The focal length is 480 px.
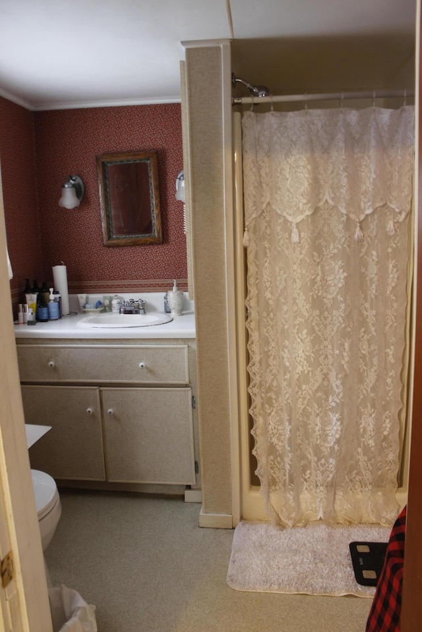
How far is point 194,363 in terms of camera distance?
238 centimetres

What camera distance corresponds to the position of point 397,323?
207 cm

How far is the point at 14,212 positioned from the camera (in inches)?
111

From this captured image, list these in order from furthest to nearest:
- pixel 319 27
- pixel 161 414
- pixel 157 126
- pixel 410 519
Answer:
pixel 157 126 → pixel 161 414 → pixel 319 27 → pixel 410 519

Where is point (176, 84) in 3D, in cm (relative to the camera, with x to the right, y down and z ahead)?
(-19, -127, 262)

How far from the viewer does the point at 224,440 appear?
2.24m

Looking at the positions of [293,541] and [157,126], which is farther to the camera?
[157,126]

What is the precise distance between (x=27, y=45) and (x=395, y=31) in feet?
5.05

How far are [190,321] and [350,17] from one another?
156 cm

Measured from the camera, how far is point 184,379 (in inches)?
94.3

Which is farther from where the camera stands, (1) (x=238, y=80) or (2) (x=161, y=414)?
(2) (x=161, y=414)

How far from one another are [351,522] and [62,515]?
1415 millimetres

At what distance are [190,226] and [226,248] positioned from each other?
0.66 ft

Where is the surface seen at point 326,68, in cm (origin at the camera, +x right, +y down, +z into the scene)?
(58, -124, 242)

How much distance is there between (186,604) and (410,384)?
129 centimetres

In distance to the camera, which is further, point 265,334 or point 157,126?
point 157,126

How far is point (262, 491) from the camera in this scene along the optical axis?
2.22 m

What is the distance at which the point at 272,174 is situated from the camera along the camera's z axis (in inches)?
79.2

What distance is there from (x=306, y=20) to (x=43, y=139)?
1.79 meters

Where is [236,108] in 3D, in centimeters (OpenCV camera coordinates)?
(11, -92, 214)

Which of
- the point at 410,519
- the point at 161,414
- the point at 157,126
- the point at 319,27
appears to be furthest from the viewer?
the point at 157,126

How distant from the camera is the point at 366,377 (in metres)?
2.12

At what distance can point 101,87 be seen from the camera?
103 inches
